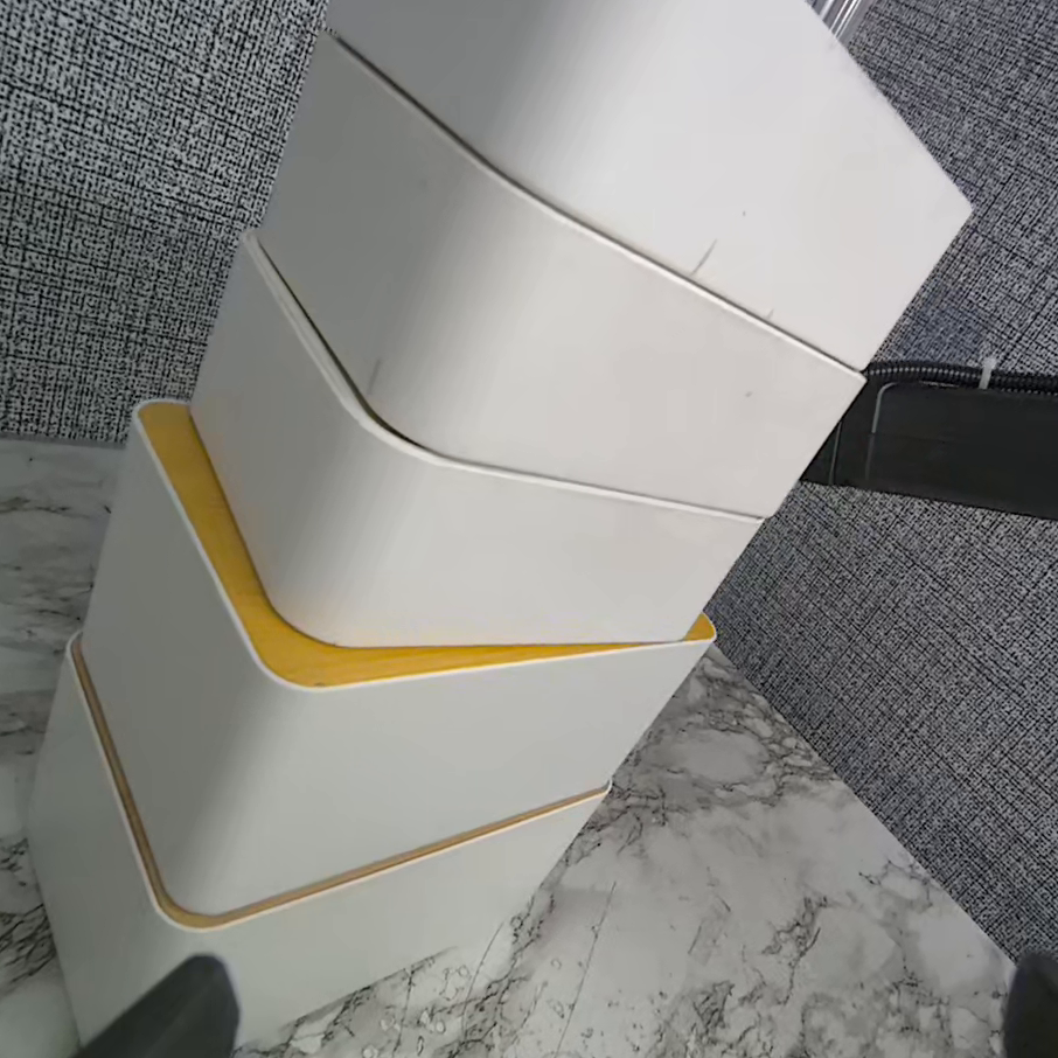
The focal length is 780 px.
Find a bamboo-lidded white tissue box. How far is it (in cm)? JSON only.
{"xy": [310, 760], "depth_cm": 21.2}
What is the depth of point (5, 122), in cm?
43.7
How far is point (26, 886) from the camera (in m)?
0.30
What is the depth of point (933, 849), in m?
0.74
